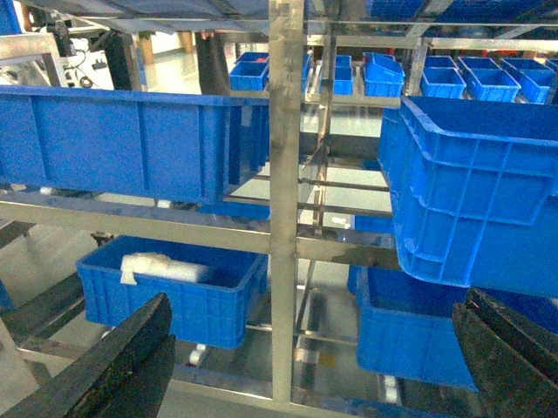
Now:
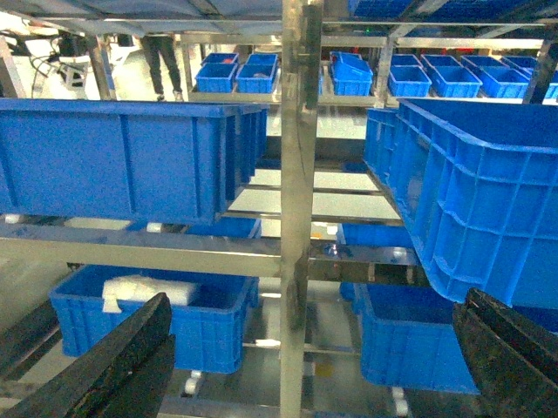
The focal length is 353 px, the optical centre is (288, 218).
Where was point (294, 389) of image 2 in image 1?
[284, 364]
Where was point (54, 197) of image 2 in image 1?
[80, 173]
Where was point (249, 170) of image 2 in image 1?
[258, 160]
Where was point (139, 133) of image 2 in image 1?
[153, 119]
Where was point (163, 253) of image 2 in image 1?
[168, 226]
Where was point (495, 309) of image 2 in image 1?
on the gripper
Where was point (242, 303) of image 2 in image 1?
[246, 284]
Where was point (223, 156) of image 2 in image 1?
[227, 142]
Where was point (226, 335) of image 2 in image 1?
[229, 312]
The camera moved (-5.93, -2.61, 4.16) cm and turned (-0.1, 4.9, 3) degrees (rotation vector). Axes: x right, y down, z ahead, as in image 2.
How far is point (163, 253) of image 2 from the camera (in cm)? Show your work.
Match in image 1: (168, 226)
Lens distortion: small
With the camera's turn undone = (168, 226) rotated by (0.1, -4.9, -3) degrees = (134, 233)
Disparity in x = 134 - 163 = -29 px
Pixels from centre = 134 - 288 = -154 px
Depth = (focal length · move right - pixels from centre · move ahead) / disparity = (353 · (-5.93) - (-154) · 4.16) / (-29) = (-2093.29 - (-640.64)) / (-29) = -1452.65 / (-29) = 50.1 cm
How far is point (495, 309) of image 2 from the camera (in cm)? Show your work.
Match in image 1: it moves with the camera, so can't triangulate
Depth by eye ≈ 8.6 cm
